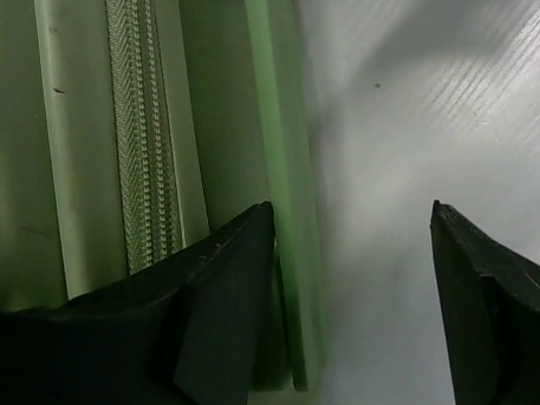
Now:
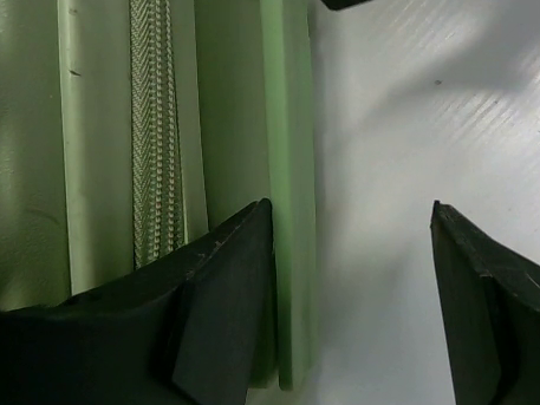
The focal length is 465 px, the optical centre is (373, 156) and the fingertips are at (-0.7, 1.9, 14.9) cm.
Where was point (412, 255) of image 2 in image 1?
[413, 248]
